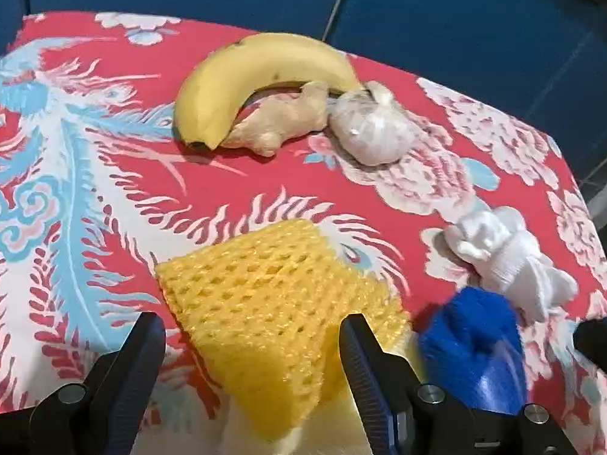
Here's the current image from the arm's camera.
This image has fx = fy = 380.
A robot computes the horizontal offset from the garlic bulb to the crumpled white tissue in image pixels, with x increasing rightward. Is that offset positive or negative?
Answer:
Positive
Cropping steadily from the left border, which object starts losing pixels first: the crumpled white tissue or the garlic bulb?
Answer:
The garlic bulb
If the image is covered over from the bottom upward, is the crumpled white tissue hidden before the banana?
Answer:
Yes
